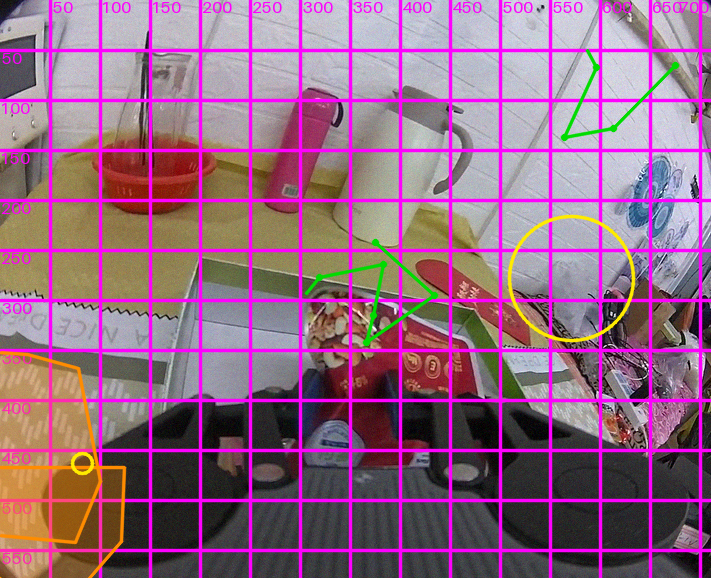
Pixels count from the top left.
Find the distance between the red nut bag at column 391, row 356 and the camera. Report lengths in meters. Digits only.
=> 0.165
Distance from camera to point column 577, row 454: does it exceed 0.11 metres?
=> No.
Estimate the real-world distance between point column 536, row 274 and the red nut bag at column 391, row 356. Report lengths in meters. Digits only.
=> 0.926
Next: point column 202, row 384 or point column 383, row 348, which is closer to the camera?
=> point column 383, row 348
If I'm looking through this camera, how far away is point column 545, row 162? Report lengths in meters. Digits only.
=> 0.662
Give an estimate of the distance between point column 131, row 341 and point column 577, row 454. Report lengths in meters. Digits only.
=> 0.294
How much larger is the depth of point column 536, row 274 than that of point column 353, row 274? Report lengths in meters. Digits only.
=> 0.480
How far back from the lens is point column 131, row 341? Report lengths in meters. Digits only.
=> 0.222
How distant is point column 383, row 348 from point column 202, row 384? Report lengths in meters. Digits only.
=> 0.155
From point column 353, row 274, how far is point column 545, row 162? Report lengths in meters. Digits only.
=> 0.571
